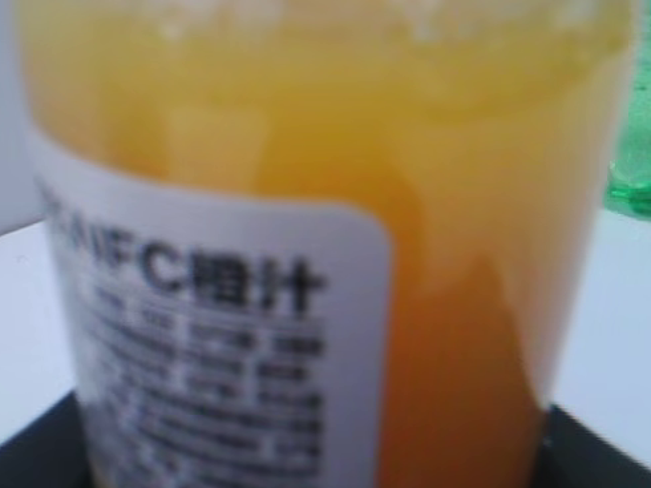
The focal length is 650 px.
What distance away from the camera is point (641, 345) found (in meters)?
0.230

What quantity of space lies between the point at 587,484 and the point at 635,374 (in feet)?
0.525

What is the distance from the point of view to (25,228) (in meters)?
0.293

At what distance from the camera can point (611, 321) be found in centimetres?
24.1

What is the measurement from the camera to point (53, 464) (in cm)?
7.6

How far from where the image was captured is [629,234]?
0.292m

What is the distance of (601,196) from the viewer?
0.308 m

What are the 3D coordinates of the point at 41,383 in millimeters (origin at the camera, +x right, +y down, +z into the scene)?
(-94, 46, 215)

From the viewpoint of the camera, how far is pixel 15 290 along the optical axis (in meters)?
0.255

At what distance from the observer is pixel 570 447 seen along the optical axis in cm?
8.2

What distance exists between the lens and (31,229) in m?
0.294

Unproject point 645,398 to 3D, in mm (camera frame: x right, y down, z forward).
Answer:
(97, 46, 208)

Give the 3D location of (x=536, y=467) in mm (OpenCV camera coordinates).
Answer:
(24, 26, 79)
